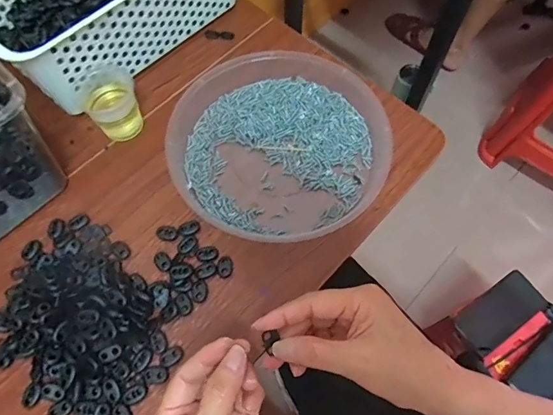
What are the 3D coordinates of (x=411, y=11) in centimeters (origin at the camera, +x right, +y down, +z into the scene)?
(38.5, -56.0, 122.7)

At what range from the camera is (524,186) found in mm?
1076

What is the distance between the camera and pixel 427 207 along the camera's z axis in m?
1.107

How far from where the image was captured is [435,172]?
1127 mm

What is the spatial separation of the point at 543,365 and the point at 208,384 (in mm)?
631

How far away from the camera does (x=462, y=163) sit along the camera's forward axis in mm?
1120

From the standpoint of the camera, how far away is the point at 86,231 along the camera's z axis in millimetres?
447

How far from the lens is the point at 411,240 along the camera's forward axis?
43.87 inches

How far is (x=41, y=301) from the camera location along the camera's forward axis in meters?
0.402

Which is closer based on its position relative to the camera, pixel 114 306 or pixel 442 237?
pixel 114 306

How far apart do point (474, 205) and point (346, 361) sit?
932mm

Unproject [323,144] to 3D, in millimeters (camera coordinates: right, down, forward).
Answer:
(53, -71, 483)

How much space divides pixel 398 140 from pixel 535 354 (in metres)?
0.468

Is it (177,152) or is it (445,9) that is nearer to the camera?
(177,152)

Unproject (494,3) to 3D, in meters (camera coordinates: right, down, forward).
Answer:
(0.501, -0.470, 0.985)

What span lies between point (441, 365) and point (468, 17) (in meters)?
1.028

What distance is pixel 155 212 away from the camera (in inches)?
18.20

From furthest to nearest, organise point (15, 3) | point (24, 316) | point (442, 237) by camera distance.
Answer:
1. point (442, 237)
2. point (15, 3)
3. point (24, 316)

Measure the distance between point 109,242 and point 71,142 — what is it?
5.53 inches

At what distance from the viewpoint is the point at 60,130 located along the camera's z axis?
50.0 centimetres

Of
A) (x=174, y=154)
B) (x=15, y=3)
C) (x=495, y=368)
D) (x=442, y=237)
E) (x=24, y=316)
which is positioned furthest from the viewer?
(x=442, y=237)

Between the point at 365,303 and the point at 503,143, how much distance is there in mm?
967

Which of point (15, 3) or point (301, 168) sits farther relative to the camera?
point (15, 3)
